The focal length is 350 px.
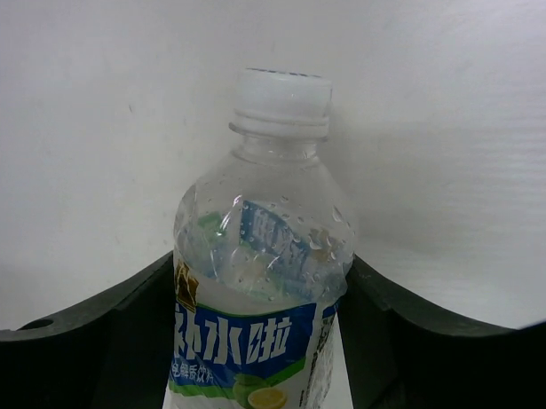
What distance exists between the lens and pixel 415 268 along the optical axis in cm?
16.2

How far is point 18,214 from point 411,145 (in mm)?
294

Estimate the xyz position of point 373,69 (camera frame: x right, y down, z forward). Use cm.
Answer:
(4.1, -5.6, 14.5)

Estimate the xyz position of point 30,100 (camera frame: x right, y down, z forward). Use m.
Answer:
(-0.162, -0.069, 0.232)

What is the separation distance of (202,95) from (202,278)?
108 mm

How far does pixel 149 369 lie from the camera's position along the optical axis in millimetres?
100

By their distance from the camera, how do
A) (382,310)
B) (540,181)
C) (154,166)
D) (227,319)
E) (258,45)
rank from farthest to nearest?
1. (154,166)
2. (258,45)
3. (540,181)
4. (227,319)
5. (382,310)

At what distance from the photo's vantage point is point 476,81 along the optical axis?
0.432ft

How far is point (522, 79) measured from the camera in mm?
126

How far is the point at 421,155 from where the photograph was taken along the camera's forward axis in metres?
0.147

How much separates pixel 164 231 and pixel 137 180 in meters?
0.035

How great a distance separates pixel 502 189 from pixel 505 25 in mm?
60

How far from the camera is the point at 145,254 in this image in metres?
0.230

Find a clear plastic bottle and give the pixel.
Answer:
[260, 287]

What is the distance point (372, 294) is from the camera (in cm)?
9.3

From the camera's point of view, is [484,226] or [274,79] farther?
[484,226]

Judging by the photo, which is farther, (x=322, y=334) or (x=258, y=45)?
(x=258, y=45)

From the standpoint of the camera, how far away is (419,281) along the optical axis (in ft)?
0.533
